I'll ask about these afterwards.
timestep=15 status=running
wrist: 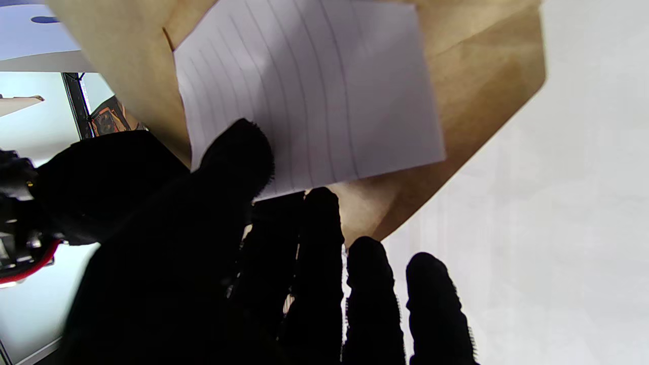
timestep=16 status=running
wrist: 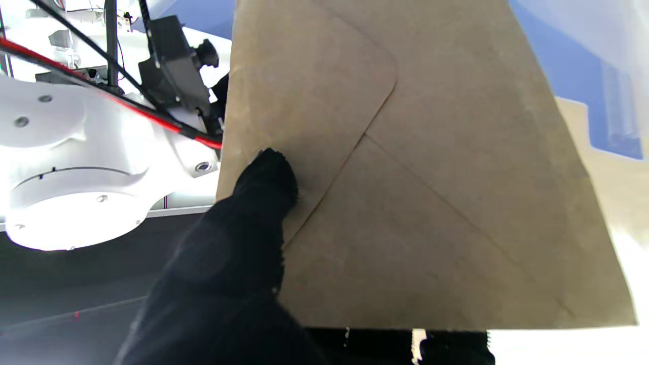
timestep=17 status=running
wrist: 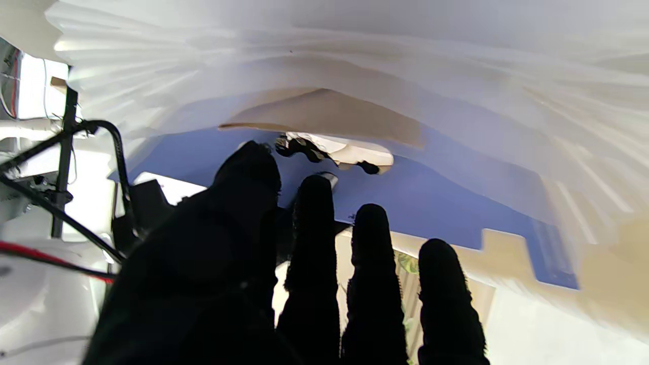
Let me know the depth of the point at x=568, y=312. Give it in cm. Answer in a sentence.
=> The distance between the lens and the point at x=568, y=312 is 36.3 centimetres.
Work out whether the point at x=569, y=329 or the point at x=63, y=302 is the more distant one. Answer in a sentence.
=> Comparing how far the point at x=569, y=329 and the point at x=63, y=302 are from the camera, the farther is the point at x=569, y=329.
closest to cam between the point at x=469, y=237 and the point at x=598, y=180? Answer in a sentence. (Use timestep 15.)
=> Of the point at x=469, y=237 and the point at x=598, y=180, the lower depth value goes to the point at x=598, y=180.
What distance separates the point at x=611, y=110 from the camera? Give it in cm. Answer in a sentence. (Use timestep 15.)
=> The range from the camera to the point at x=611, y=110 is 32.6 centimetres.
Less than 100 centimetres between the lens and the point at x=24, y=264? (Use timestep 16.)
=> no
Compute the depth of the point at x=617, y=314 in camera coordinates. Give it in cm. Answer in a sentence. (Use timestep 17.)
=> Seen from the camera, the point at x=617, y=314 lies at a depth of 32.0 centimetres.
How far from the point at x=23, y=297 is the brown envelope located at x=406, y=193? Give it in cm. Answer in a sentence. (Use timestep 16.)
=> The direct distance between the brown envelope located at x=406, y=193 and the point at x=23, y=297 works out to 327.2 centimetres.
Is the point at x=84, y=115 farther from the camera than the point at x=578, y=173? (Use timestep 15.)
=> yes
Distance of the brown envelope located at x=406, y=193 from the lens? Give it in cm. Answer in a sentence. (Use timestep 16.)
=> Relative to the camera, the brown envelope located at x=406, y=193 sits at a depth of 10.4 centimetres.
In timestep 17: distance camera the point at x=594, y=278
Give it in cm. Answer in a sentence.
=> The distance between the lens and the point at x=594, y=278 is 34.6 centimetres.
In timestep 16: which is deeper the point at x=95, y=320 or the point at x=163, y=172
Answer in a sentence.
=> In terms of distance to the camera, between the point at x=95, y=320 and the point at x=163, y=172 the larger belongs to the point at x=95, y=320.
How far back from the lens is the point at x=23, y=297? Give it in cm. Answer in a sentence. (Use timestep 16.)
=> The point at x=23, y=297 lies at roughly 217.4 centimetres from the camera.
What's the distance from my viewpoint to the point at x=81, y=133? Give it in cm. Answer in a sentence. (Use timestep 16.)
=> Measured from the camera, the point at x=81, y=133 is 16.7 centimetres away.
